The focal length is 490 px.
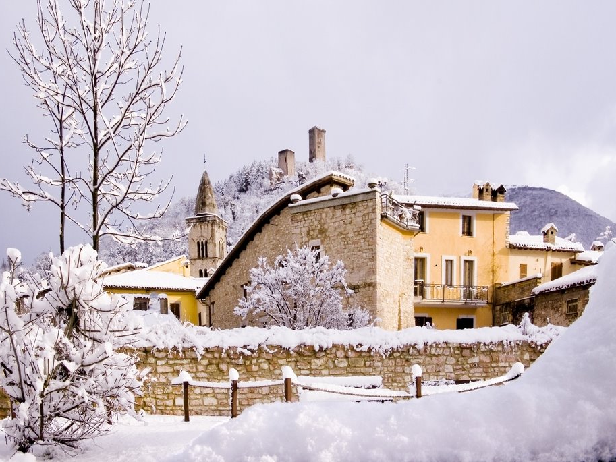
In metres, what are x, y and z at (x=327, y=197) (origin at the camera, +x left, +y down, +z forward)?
(-0.66, -1.14, 16.76)

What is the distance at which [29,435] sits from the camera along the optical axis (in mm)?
4104

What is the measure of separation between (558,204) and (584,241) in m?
11.9

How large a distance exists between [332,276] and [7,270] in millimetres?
11737

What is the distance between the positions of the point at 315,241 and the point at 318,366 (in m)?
7.69

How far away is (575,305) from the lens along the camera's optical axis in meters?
20.8

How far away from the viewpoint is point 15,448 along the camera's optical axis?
4117mm

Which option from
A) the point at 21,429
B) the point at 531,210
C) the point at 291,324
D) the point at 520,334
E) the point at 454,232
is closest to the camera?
the point at 21,429

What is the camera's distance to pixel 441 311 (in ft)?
84.3

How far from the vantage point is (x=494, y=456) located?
1.74 meters

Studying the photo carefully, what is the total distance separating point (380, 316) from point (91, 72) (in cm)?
1112

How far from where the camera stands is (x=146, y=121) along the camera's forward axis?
8.21m

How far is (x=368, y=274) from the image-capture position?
1575cm

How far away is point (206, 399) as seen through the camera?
30.1ft

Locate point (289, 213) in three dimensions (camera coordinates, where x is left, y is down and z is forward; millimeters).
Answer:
(698, -642, 18082)

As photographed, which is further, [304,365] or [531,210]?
[531,210]

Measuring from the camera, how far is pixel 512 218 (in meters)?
69.8

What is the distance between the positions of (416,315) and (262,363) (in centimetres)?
1707

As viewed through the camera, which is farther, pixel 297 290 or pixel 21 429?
pixel 297 290

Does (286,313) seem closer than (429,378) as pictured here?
No

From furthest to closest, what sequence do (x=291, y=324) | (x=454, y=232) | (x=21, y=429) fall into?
(x=454, y=232) → (x=291, y=324) → (x=21, y=429)

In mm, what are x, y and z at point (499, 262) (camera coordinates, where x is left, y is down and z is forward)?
(-10353, 1682, 26899)

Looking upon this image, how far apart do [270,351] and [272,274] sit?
6071mm
